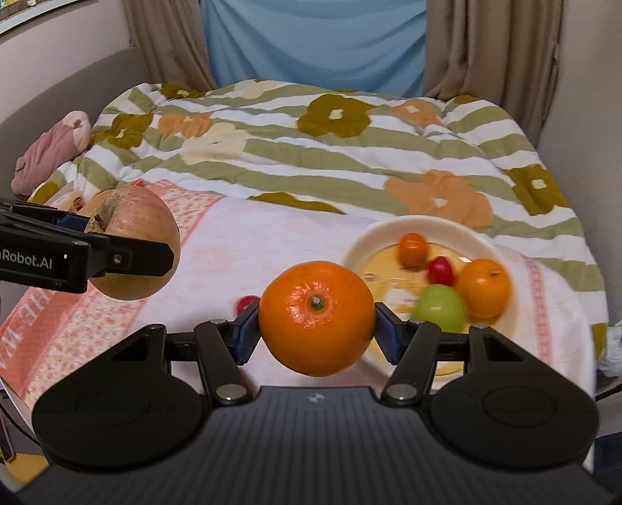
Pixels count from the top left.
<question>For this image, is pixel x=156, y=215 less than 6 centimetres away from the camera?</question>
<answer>No.</answer>
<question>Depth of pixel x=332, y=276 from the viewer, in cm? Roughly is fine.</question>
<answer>Approx. 12 centimetres.</answer>
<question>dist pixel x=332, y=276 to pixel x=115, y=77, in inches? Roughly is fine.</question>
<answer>Approx. 64 inches.</answer>
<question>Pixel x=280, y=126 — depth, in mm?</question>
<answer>Approx. 938 millimetres.</answer>
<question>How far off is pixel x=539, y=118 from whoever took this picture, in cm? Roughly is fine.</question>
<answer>Approx. 97 centimetres.</answer>
